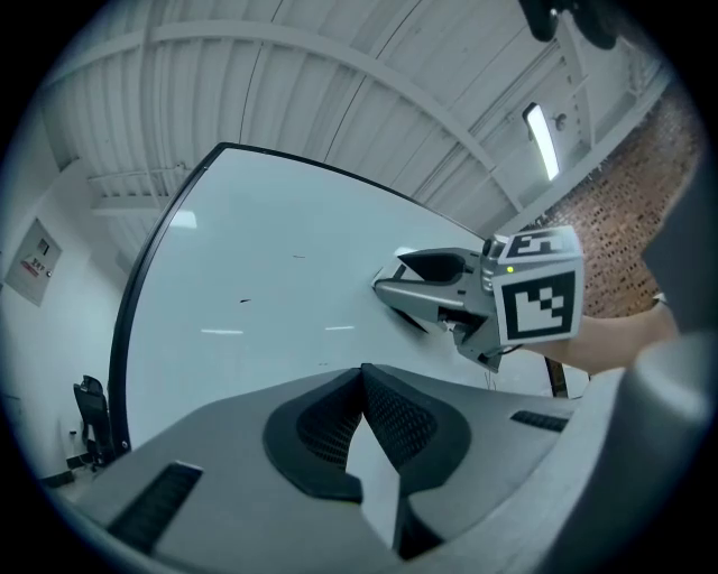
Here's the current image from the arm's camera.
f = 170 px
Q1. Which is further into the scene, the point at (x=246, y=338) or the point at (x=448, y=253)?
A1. the point at (x=448, y=253)

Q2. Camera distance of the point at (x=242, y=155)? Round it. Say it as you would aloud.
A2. twenty-three centimetres

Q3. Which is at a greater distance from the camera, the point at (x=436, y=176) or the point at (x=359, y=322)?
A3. the point at (x=436, y=176)

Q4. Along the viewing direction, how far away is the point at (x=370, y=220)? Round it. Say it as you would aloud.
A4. twenty-nine centimetres

